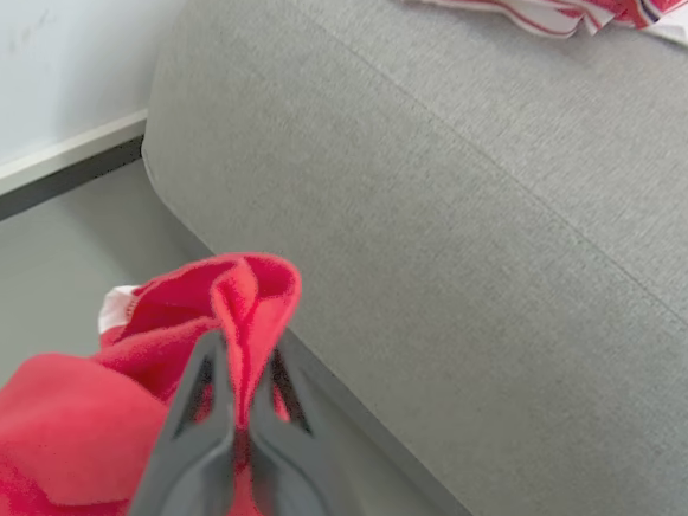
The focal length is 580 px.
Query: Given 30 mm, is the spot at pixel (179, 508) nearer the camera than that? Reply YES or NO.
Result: NO
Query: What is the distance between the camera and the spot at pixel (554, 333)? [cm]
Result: 38.3 cm
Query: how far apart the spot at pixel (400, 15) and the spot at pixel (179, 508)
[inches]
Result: 16.2 in
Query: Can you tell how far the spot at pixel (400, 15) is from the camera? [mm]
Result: 423 mm
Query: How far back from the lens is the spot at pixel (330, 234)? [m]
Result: 0.440 m
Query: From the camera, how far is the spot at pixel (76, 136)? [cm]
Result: 60.6 cm
